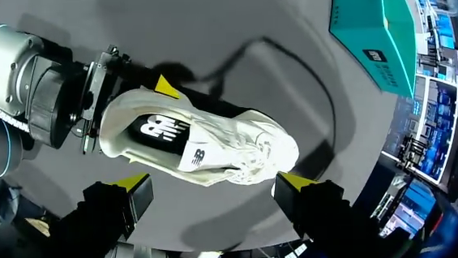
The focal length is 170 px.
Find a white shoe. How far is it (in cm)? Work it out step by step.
Position in the image: (243, 149)
Edges: (189, 181), (206, 112)
Size in pixels = √((206 - 189)² + (181 - 112)²) = 71 px
Actual size ≈ 7.6 cm
Distance from the camera = focal length · actual size / size in pixels = 170 · 7.6 / 71 = 18.2 cm
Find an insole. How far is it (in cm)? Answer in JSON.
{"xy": [158, 131], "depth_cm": 21.0}
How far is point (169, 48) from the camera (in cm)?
22.6
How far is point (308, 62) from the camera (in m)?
0.280
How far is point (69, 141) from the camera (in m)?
0.219
